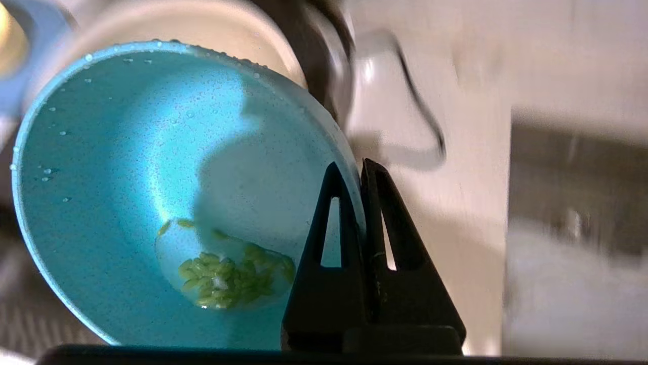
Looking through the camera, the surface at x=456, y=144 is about 19 inches away.
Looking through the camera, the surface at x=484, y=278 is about 18 inches away.
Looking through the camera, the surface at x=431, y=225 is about 18 inches away.
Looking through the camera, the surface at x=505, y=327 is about 17 inches away.
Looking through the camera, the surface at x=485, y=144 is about 20 inches away.
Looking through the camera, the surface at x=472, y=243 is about 18 inches away.
